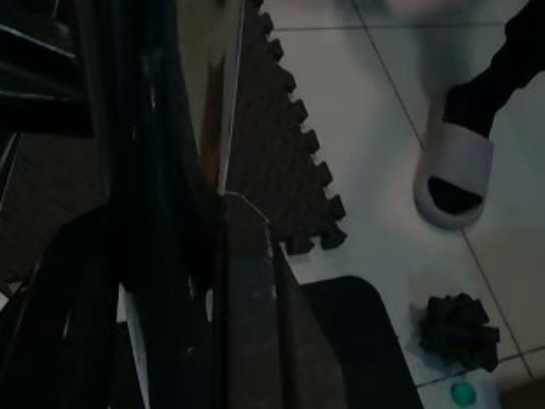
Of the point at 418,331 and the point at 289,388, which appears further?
the point at 418,331

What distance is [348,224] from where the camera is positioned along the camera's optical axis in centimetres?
98.2

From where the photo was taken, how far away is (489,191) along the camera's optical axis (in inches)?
43.65

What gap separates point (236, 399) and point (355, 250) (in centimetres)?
90.4

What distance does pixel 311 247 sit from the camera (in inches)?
36.93

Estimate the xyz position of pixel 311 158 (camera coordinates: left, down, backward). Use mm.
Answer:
(-55, -66, -1011)

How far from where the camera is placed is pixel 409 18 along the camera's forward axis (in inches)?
48.88

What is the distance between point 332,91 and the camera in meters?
1.088

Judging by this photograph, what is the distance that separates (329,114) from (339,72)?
92 mm

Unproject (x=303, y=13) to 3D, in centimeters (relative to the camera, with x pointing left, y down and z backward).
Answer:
(-5.0, -31.4, -114.6)

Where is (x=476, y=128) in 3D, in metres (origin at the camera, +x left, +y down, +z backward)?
(-0.301, -0.113, -1.063)

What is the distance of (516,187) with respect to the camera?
3.721 feet

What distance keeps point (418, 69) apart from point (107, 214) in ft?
3.768

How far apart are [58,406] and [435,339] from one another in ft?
2.889

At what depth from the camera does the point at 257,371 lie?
0.240ft

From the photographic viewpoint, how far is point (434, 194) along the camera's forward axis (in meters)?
1.026

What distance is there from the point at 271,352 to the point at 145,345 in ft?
0.116

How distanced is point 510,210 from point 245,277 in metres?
1.087

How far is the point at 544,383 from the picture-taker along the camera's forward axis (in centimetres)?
87.1

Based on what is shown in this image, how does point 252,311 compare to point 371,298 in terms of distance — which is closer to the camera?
point 252,311
